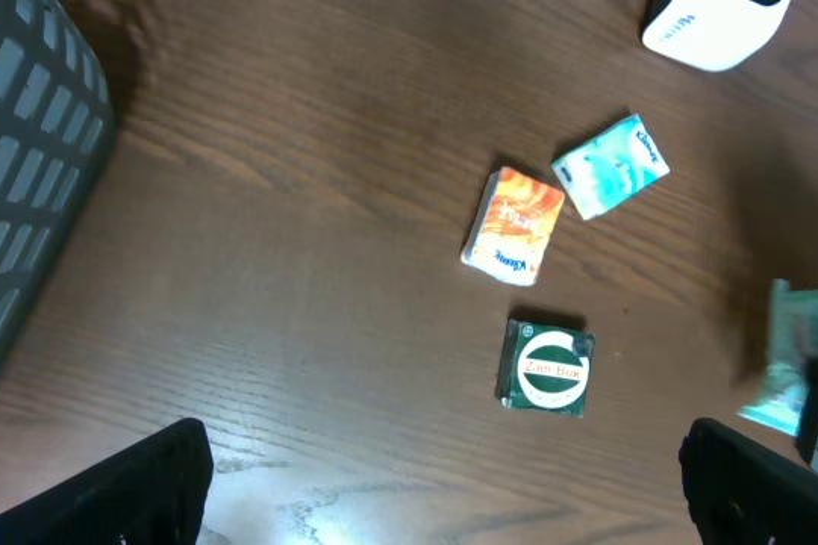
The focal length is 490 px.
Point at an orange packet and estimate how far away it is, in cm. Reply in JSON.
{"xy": [520, 209], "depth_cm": 35.1}
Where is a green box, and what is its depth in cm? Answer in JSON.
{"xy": [547, 353], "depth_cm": 35.7}
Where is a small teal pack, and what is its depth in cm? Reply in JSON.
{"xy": [614, 165], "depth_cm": 36.8}
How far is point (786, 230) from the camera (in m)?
0.438
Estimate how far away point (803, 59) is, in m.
0.448
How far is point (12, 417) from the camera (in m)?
0.304
